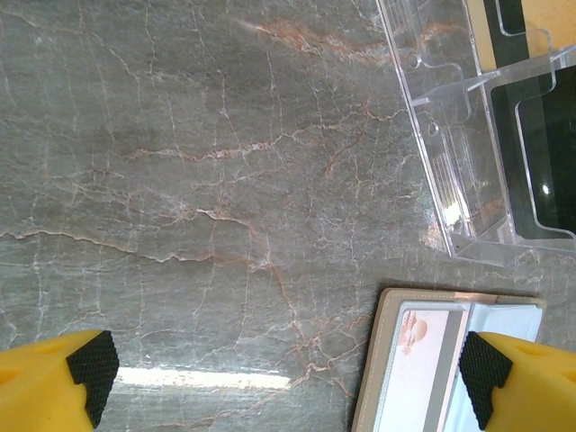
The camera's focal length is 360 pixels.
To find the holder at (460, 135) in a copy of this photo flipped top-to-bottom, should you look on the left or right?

right

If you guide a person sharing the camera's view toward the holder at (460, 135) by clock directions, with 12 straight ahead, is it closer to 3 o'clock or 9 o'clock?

3 o'clock

